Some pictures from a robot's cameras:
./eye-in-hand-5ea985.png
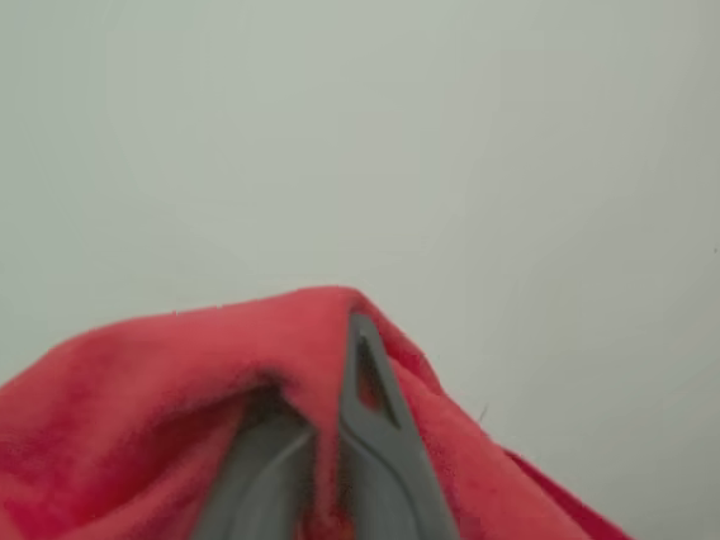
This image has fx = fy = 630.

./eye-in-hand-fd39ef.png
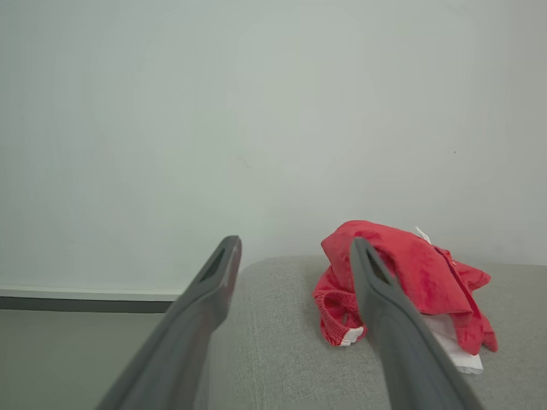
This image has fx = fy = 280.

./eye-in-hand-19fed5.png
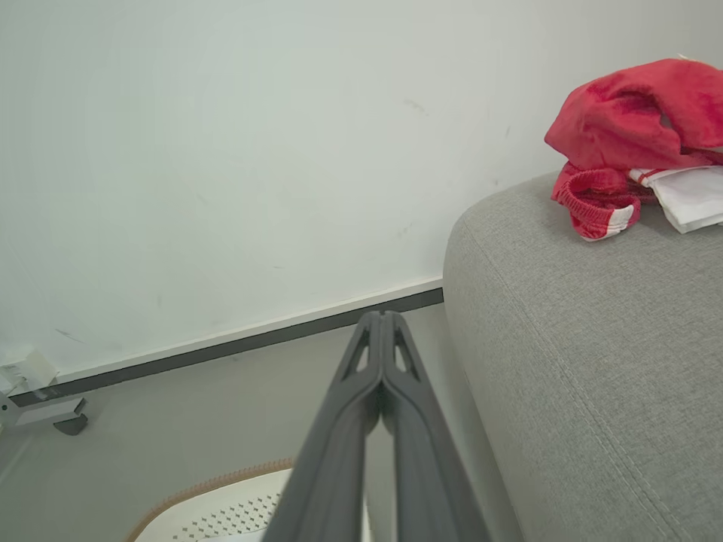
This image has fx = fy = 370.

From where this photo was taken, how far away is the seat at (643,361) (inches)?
about 8.2 inches
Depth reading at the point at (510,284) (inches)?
about 13.1 inches
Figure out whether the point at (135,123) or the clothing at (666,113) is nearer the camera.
the clothing at (666,113)
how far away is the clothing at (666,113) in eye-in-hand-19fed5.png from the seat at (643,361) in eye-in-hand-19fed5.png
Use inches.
about 7.2 inches
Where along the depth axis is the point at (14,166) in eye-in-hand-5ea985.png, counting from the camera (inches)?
about 21.4 inches
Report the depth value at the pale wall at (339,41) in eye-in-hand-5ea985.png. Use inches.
about 23.3 inches
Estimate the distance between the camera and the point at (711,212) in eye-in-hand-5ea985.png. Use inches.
about 27.3 inches
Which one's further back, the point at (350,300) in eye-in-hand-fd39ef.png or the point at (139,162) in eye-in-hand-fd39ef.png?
the point at (139,162) in eye-in-hand-fd39ef.png
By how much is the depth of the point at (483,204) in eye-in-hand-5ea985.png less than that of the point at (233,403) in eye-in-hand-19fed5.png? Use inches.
5.5 inches
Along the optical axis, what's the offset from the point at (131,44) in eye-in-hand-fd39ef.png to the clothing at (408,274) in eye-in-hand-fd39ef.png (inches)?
about -11.2 inches
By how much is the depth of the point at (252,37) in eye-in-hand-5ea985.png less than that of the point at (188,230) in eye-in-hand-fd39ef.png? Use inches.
4.3 inches
